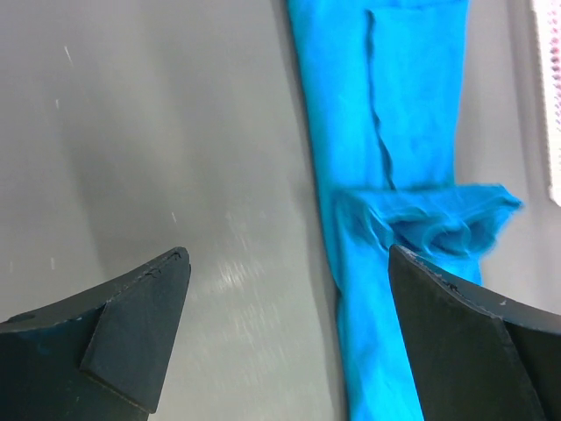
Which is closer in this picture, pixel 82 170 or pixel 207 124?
pixel 82 170

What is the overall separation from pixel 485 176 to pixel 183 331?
336 millimetres

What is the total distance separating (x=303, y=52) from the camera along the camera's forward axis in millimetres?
210

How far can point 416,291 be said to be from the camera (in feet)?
0.376

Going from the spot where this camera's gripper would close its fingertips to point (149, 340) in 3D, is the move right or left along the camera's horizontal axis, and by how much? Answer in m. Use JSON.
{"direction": "left", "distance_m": 0.044}

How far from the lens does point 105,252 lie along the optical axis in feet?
0.539

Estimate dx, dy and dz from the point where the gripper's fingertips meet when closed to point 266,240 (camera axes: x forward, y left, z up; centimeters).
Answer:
(6.5, 1.2, 0.1)

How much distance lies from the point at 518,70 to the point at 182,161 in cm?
41.5

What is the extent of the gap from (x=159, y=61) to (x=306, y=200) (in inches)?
4.67

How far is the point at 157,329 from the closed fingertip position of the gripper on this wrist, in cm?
6.0

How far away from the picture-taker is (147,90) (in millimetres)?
173

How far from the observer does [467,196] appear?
0.254m

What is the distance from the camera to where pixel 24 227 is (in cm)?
14.7

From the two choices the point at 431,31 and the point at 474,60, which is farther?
the point at 474,60

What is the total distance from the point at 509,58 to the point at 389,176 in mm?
265

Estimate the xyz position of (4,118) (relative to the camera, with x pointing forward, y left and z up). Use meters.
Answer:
(0.142, 0.117, 0.039)

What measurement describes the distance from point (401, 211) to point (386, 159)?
0.052m

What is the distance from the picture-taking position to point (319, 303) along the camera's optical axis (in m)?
0.239

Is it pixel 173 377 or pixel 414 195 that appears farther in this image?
pixel 414 195

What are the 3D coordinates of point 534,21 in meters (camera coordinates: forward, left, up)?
(0.414, -0.304, 0.231)

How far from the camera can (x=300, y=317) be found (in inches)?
9.05

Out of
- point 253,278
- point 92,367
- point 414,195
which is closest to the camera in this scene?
point 92,367

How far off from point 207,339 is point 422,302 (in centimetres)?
13.0

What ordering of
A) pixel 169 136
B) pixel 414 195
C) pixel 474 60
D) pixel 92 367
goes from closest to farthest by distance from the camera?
pixel 92 367 < pixel 169 136 < pixel 414 195 < pixel 474 60

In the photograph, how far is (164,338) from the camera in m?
0.119

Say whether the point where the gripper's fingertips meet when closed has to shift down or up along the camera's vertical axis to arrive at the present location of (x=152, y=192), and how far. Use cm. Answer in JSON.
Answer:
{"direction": "up", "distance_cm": 2.9}

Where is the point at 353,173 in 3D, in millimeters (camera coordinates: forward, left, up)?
(234, -47, 26)
